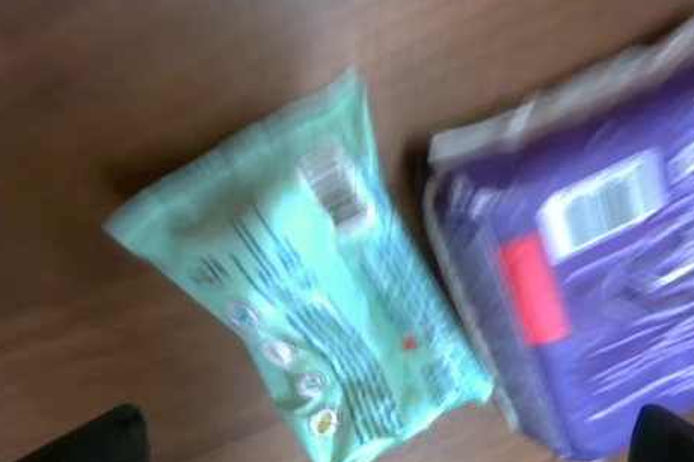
Q1. I'm curious how long the barcode at (611, 200) is.
A1. A ruler laid along the barcode at (611, 200) would read about 0.04 m.

Q2. Tell me the distance from the viewpoint to the green packet at (269, 228).
A2. The distance from the camera to the green packet at (269, 228) comes out to 0.15 m.

